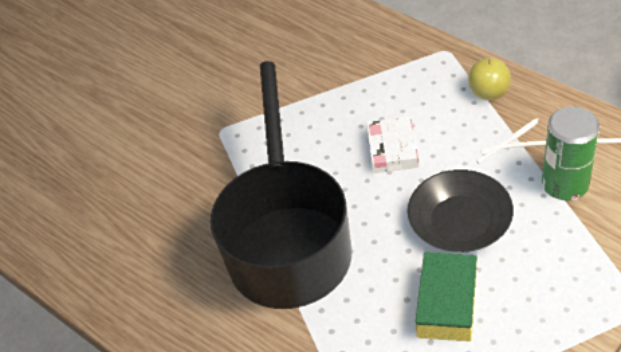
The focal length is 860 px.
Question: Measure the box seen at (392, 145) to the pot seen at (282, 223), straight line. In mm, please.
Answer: Roughly 193 mm

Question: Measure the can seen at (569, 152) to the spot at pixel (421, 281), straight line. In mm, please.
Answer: Roughly 252 mm

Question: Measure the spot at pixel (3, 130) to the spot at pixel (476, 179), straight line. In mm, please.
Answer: Roughly 729 mm

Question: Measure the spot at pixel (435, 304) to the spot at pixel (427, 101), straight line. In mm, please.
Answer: Roughly 392 mm

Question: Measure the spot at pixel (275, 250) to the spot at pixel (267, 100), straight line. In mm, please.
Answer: Roughly 205 mm

